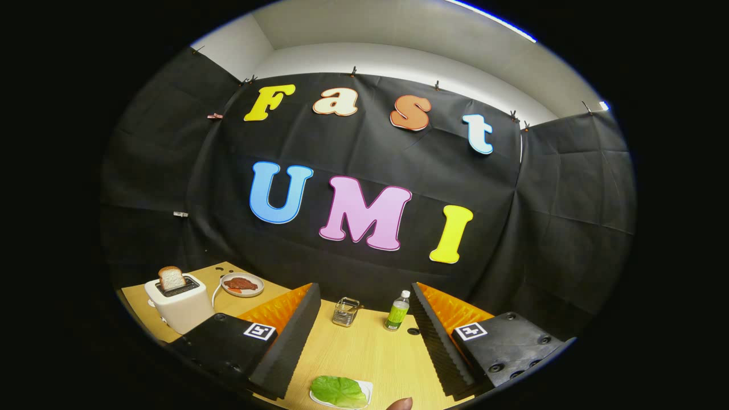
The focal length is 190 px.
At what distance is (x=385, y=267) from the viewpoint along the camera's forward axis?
789 mm

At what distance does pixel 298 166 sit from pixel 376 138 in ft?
1.241

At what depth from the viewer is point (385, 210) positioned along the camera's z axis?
0.780 metres

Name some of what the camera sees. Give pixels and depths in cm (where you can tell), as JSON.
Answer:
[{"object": "wooden table", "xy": [364, 347], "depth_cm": 44.9}, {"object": "white toaster", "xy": [179, 304]}, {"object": "bread slice", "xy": [172, 279]}, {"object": "green bottle", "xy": [397, 311], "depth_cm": 56.2}, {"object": "wire holder", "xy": [345, 311]}, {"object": "leafy greens", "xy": [338, 391]}]

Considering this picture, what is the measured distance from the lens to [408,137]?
77.7 cm

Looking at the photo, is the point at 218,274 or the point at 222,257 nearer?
the point at 218,274

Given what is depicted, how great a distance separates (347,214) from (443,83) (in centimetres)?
110.0

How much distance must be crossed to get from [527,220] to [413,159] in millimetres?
707

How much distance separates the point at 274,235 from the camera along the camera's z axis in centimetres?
79.3

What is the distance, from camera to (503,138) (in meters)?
0.773

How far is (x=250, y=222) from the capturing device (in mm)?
795

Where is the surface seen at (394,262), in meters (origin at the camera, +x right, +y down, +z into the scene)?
(0.110, 0.254, 0.788)

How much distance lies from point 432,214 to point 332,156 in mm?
530

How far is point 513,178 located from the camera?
778 millimetres

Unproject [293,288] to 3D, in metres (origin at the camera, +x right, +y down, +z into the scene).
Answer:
(-0.380, 0.432, 0.799)

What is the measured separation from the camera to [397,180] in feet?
2.562
